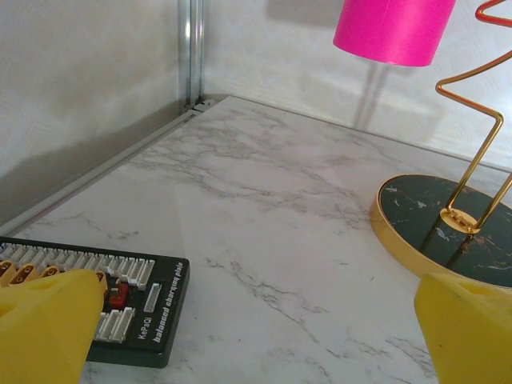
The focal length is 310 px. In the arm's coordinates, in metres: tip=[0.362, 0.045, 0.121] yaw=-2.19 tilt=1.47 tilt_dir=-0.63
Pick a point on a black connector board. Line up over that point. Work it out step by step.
Black connector board: pixel (145, 300)
Spot straight below the gripper: below the image
Error right in the image ≈ -0.057 m
Error up in the image ≈ 0.054 m
Image right, in the arm's axes = (cos(yaw), sin(yaw)) = (cos(-2.19), sin(-2.19)) = (-0.580, -0.814)
Image up, in the arm's axes = (-sin(yaw), cos(yaw)) = (0.814, -0.580)
Move = error right × image right + error up × image up = -0.057 × (-0.580, -0.814) + 0.054 × (0.814, -0.580) = (0.077, 0.015) m
Target = tip + move = (0.362, 0.045) + (0.077, 0.015) = (0.439, 0.060) m
Length of the move = √(0.077² + 0.015²) = 0.078 m
Lined up before moving (within 0.02 m)? 0.078 ≥ 0.02, so no
